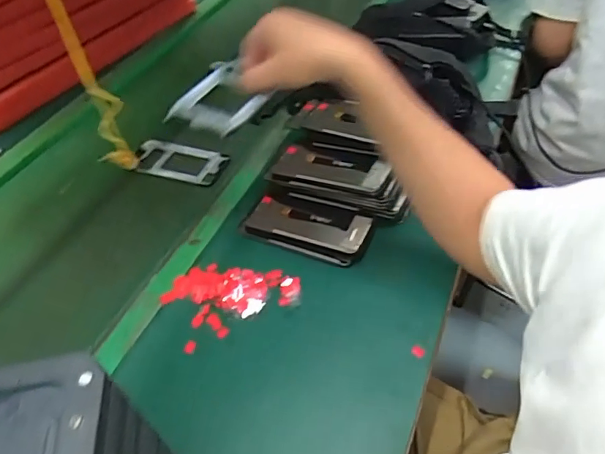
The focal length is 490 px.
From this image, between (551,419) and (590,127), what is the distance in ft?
2.596

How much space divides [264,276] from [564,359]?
0.366 metres

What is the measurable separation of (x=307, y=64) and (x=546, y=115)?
0.657m

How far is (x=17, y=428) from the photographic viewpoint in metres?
0.240

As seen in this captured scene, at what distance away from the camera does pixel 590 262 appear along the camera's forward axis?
29.4 cm

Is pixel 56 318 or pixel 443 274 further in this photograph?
pixel 56 318

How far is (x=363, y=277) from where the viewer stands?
57.7 cm

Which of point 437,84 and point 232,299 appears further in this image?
point 437,84

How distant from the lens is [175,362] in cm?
54.0

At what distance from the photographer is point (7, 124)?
86.3 centimetres

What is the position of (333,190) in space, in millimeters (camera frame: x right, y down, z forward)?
(40, -46, 628)

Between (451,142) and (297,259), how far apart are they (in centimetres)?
23.5

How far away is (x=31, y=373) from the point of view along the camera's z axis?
25.5 centimetres

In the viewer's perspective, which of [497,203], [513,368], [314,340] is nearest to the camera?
[497,203]

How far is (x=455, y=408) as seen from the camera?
66.7cm

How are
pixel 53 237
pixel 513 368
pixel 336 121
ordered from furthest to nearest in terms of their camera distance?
1. pixel 513 368
2. pixel 53 237
3. pixel 336 121

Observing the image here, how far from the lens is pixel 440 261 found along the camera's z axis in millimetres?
573

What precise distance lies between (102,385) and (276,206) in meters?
0.422

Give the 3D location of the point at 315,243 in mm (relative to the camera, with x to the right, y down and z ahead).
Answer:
(16, 20, 605)

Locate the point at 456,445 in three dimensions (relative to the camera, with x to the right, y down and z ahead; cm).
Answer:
(19.6, 27.7, 62.2)

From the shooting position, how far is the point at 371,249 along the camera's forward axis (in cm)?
59.1

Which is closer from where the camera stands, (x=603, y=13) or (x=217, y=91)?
(x=217, y=91)

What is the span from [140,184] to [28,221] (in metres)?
0.180
